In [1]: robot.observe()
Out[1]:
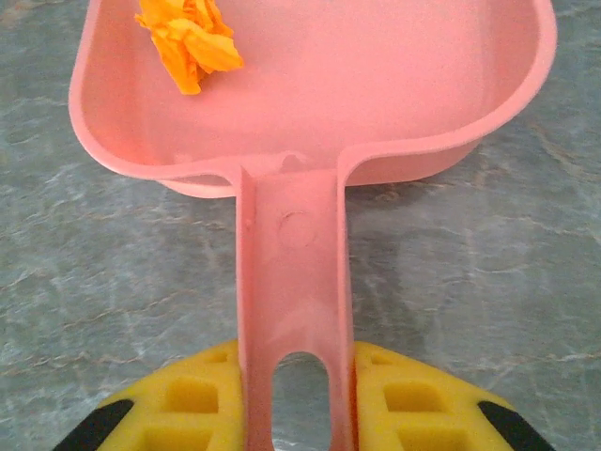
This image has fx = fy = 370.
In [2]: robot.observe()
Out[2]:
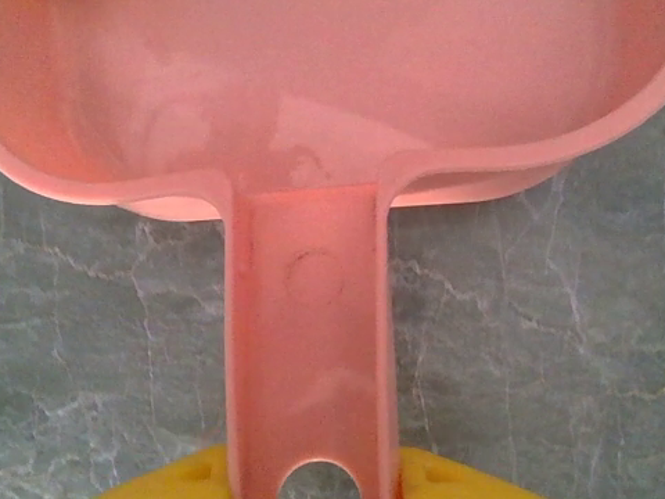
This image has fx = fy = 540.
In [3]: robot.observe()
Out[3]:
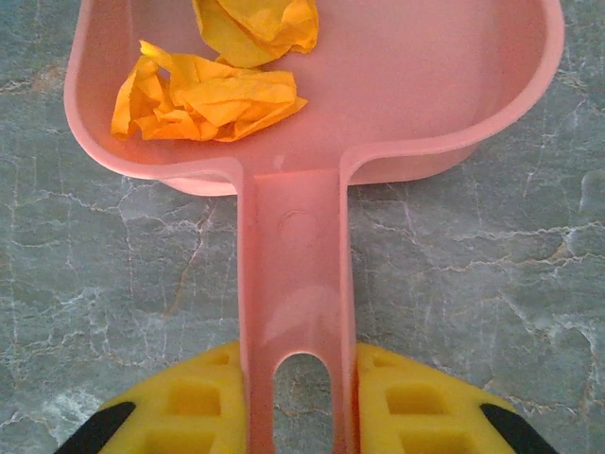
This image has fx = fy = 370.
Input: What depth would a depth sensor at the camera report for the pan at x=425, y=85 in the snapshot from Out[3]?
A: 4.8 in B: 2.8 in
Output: A
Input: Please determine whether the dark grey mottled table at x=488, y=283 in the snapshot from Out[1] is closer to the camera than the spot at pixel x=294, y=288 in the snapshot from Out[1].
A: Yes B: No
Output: B
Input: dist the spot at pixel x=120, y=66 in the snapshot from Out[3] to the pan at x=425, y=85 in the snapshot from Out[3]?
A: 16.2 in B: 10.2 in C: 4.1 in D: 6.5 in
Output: C
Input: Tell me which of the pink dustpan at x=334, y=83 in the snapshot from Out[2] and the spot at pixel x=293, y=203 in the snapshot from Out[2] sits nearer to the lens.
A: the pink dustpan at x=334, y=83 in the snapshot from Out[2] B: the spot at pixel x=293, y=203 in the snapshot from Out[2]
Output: B
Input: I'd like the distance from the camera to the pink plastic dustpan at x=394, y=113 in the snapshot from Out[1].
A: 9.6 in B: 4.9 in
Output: B
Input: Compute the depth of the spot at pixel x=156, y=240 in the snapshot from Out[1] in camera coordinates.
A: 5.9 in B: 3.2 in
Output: A
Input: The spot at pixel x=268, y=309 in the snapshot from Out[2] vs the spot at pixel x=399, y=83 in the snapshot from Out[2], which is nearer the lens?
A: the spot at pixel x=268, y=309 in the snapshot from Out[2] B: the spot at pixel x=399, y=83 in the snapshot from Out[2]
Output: A
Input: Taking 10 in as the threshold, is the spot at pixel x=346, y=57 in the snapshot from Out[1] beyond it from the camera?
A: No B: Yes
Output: A
